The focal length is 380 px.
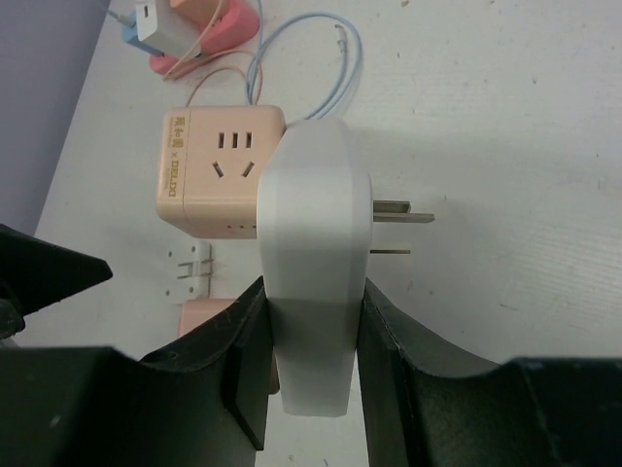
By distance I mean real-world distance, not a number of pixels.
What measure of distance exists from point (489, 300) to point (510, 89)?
0.460 feet

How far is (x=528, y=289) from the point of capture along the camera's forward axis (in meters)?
0.225

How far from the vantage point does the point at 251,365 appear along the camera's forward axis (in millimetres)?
93

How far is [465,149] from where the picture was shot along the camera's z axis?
262 mm

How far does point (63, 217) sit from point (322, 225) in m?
0.614

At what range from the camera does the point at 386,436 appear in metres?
0.081

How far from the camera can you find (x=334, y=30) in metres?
0.349

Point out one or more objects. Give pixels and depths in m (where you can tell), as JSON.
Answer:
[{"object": "plug", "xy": [206, 316]}, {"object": "flat white socket adapter", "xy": [311, 243], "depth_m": 0.105}]

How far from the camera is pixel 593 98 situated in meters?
0.226

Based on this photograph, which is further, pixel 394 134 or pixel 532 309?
pixel 394 134

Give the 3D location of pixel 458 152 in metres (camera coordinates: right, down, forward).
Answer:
(0.097, -0.061, 0.264)

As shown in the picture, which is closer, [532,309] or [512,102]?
[532,309]

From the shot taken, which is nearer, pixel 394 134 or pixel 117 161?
pixel 394 134

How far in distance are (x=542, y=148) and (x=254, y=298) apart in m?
0.212

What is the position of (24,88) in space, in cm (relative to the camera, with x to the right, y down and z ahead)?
(-46.8, -24.1, 60.1)

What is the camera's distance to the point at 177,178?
0.562 ft

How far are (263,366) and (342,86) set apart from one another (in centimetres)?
27.9

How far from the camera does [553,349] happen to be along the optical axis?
0.698 feet
